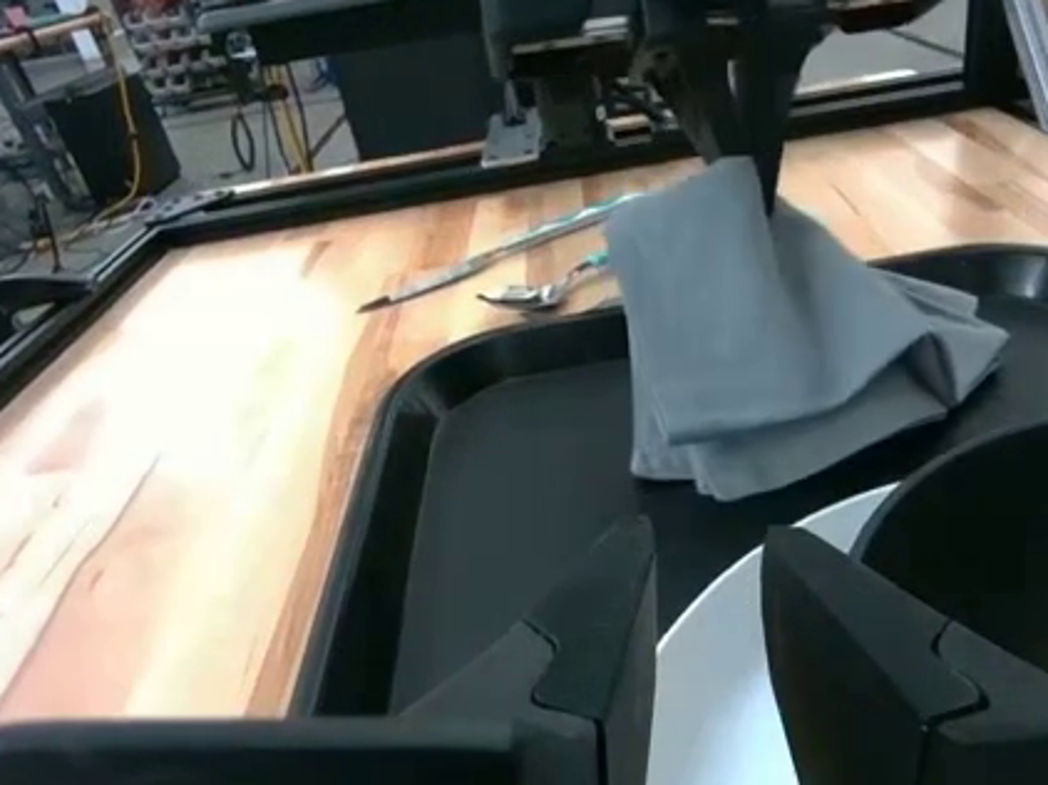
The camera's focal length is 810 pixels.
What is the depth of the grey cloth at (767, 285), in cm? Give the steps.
Real size ≈ 12.4 cm
Edge pixels: (714, 164), (843, 457)
Size in the image = √((843 - 714)² + (457 - 164)²) = 320 px
Depth = focal length × real size / size in the image = 810 × 12.4 / 320 = 31.4 cm
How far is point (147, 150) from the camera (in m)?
3.619
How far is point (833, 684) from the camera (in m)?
0.073
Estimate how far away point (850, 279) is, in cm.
32.4
